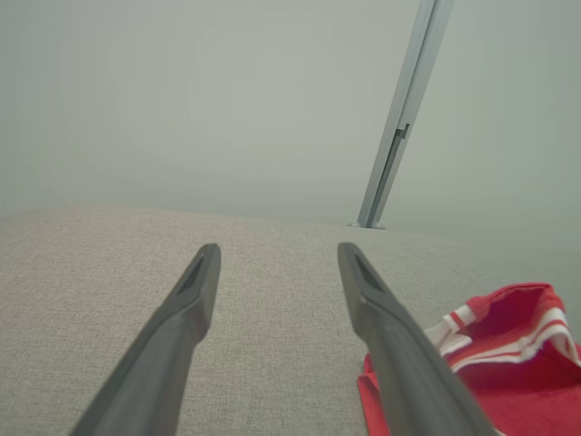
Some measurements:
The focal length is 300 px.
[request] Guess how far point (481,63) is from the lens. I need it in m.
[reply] approximately 0.665 m
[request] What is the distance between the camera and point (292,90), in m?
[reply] approximately 0.650 m
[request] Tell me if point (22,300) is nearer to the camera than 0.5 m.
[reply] yes
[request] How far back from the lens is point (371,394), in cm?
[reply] approximately 20.2 cm
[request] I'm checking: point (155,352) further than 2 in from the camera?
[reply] yes
